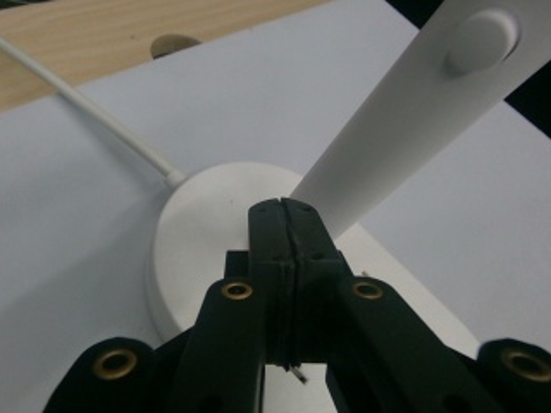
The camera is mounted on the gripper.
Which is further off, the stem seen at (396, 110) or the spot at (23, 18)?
The farther one is the spot at (23, 18).
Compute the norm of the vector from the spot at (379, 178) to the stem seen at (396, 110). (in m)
roughly 0.020 m
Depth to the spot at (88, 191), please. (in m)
It's about 0.173 m away.
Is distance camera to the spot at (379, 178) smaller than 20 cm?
yes
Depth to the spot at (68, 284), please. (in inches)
Estimated at 5.9 in.
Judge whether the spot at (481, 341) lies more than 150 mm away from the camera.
yes
